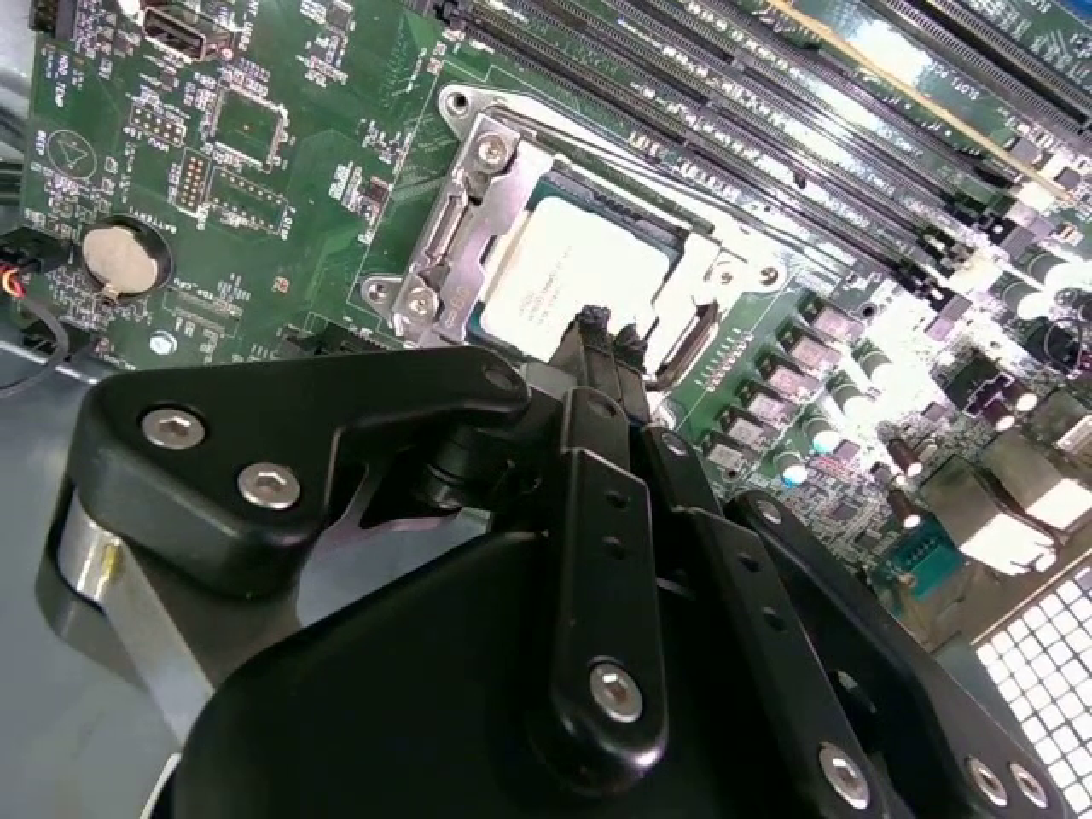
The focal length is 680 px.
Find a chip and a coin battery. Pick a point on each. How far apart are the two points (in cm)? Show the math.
Chip: at (557, 272), depth ≈ 18.0 cm
Coin battery: at (125, 258), depth ≈ 18.3 cm
Gap across the image ≈ 11.8 cm
Depth gap = 18.3 − 18.0 = 0.3 cm
Straight-line distance = √(gap across the image² + depth gap²) = √(11.8² + 0.3²) = 11.8 cm
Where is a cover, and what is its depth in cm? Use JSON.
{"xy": [447, 229], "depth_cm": 17.6}
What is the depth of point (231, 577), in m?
0.068
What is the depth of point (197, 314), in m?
0.198
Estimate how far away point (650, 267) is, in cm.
17.8
